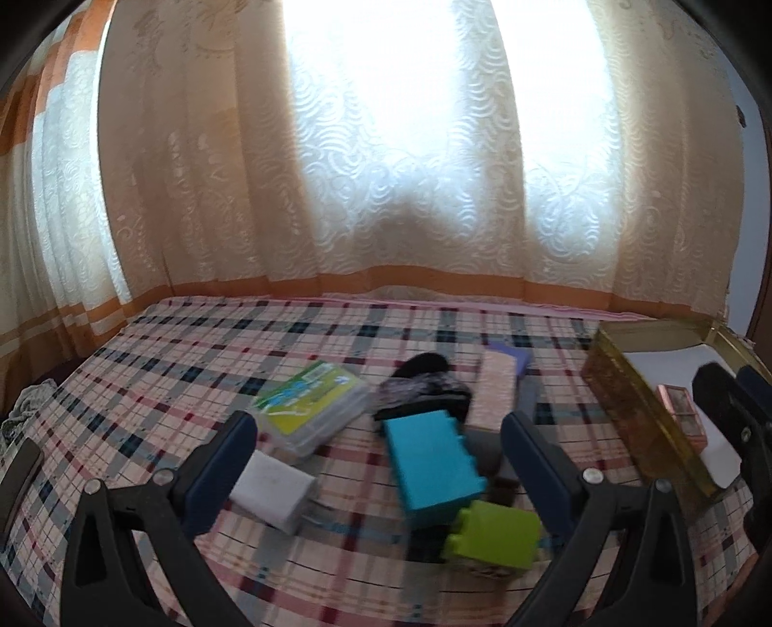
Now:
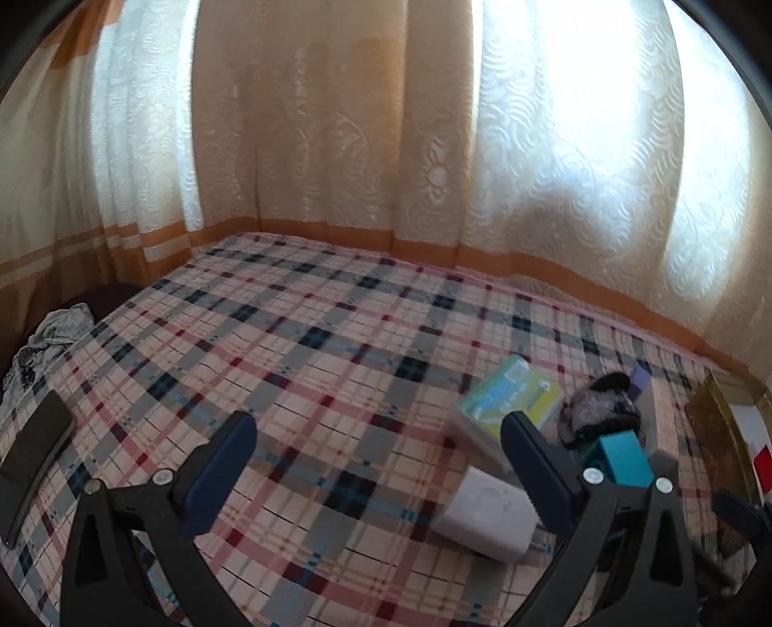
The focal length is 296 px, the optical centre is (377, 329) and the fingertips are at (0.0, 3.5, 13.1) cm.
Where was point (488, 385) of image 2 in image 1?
[284, 387]
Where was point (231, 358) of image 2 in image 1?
[137, 397]
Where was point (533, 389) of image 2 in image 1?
[327, 385]
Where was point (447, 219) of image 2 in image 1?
[300, 254]
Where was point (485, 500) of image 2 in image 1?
[258, 477]
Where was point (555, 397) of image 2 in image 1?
[350, 388]
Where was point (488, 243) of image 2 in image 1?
[337, 266]
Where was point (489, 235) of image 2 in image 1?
[337, 258]
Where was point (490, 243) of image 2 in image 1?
[340, 265]
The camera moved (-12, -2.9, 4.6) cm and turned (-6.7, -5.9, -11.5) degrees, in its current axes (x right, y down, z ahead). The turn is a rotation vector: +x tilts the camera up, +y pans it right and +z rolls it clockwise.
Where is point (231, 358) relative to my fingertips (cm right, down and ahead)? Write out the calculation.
Same point in image 1: (137, 397)
Lens distortion: too large to triangulate
Depth ≈ 21.6 cm
Right of the camera ≈ -11.7 cm
Down from the camera ≈ 2.3 cm
Offset = (right, down, depth) − fingertips = (-11.7, 2.3, 21.6) − (0.0, 3.5, 13.1) = (-11.7, -1.2, 8.5) cm
Would the fingertips close on that exact spot? no
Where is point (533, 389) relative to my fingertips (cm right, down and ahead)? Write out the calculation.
Same point in image 1: (327, 385)
Lens distortion: too large to triangulate
Depth ≈ 17.0 cm
Right of the camera ≈ 10.1 cm
Down from the camera ≈ 3.9 cm
Offset = (right, down, depth) − fingertips = (10.1, 3.9, 17.0) − (0.0, 3.5, 13.1) = (10.1, 0.4, 3.9) cm
Would the fingertips close on that exact spot? no
